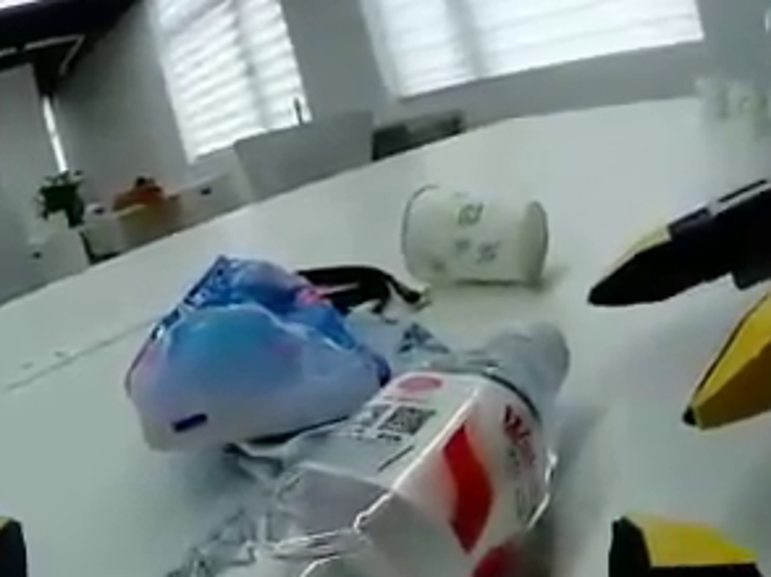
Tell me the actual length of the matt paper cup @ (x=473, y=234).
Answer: 9.8 centimetres
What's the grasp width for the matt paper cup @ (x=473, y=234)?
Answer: 5.9 centimetres
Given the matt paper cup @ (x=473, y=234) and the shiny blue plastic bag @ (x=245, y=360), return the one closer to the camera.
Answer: The shiny blue plastic bag
